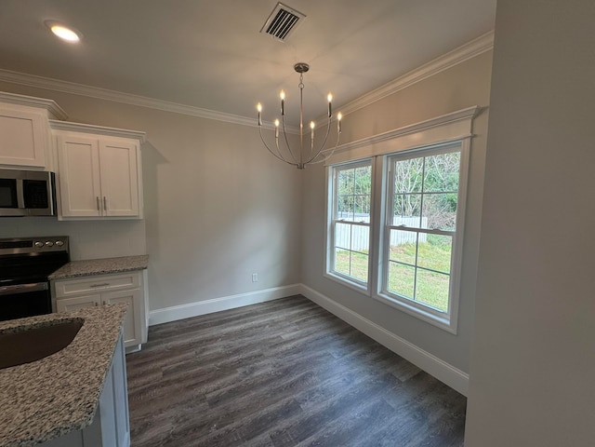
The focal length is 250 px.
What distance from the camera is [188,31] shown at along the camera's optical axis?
1790 mm

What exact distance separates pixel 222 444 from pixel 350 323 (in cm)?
197

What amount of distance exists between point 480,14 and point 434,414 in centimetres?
280

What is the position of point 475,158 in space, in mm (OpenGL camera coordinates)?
(1372, 498, -1903)

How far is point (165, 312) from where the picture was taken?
10.4ft

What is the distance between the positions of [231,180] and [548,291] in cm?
336

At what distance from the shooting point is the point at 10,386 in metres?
0.80

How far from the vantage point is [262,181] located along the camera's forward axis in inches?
148

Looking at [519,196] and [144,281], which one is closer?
[519,196]

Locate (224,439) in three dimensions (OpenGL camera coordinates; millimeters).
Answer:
(-485, -1430, -1642)

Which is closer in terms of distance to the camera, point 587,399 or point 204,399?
point 587,399

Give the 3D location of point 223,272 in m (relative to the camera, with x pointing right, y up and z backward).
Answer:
(-1.06, -0.70, -3.55)

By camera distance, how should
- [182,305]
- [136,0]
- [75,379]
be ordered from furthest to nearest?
[182,305] → [136,0] → [75,379]

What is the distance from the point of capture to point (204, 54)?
206 cm

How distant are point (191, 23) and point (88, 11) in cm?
63

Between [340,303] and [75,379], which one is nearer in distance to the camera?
[75,379]

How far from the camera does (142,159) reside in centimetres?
294

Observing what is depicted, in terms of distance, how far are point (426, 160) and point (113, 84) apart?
129 inches

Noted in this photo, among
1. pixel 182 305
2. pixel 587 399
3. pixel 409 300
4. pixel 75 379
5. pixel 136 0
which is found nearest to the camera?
pixel 587 399

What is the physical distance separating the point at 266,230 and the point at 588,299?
3452 millimetres

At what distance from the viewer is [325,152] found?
3.46 m

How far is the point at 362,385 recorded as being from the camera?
214 centimetres

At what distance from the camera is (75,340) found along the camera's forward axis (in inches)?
42.2
